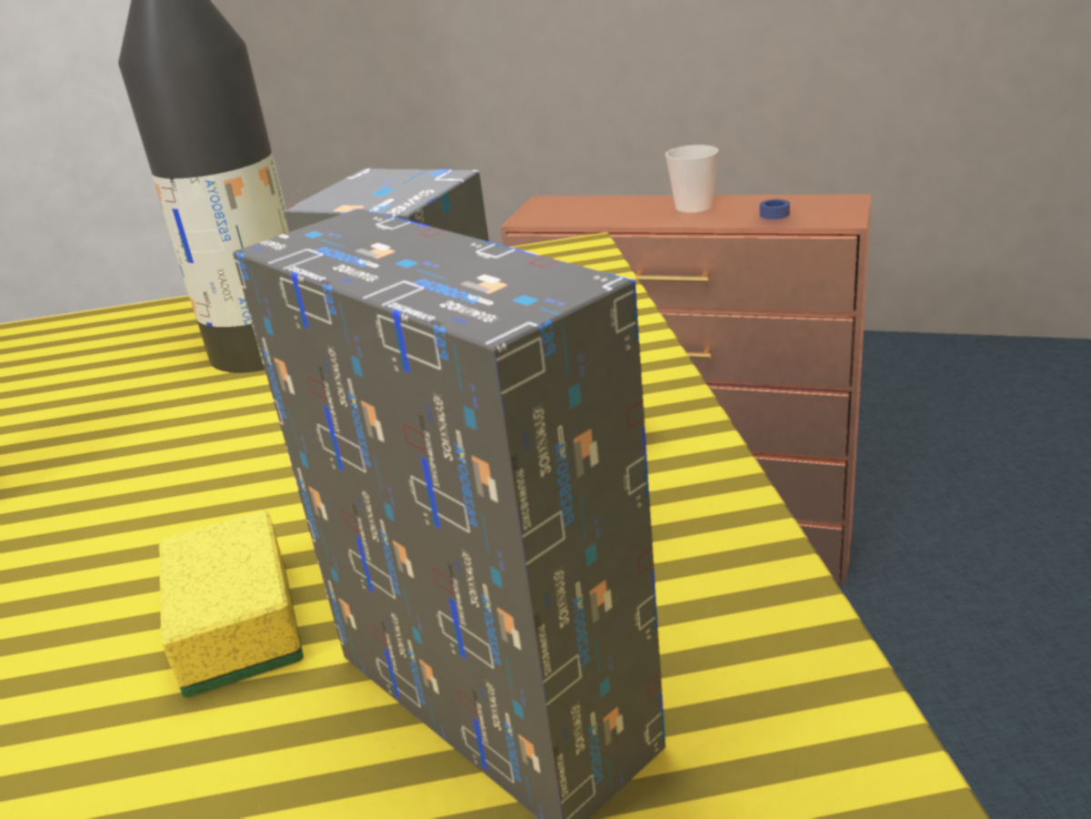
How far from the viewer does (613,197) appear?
182.0cm

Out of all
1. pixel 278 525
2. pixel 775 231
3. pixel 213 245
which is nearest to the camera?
pixel 278 525

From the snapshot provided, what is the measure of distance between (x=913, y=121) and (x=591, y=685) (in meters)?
2.521

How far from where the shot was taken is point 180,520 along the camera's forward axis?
58.1 centimetres

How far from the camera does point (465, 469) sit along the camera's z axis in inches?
11.81

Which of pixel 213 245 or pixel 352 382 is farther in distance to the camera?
pixel 213 245

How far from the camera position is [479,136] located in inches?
115.15

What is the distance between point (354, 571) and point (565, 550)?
131 mm

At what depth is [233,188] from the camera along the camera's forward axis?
2.272 ft

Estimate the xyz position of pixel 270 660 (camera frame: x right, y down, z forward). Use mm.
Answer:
(-130, 118, 455)

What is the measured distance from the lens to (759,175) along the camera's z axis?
2714 millimetres

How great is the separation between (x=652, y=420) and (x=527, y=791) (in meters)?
0.303

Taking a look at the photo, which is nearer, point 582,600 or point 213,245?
point 582,600

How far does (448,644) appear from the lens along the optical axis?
0.364 metres

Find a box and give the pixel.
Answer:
(475, 490)

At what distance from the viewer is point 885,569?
1906mm

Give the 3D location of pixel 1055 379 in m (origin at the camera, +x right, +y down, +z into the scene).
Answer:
(1.308, -0.076, 2.474)

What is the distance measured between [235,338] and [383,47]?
2388 millimetres
